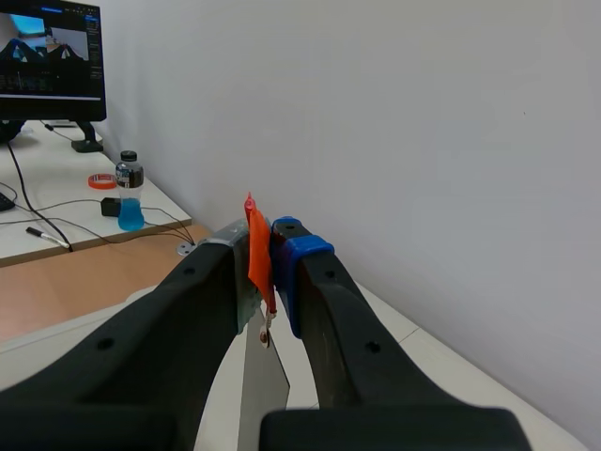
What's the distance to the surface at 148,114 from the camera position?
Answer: 123.8 cm
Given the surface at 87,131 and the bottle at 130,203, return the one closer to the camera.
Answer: the bottle at 130,203
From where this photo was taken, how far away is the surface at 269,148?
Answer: 84.6 cm
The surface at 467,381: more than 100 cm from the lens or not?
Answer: no
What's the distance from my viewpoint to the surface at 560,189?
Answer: 46.9 cm
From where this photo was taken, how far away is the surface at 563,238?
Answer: 47.8 cm
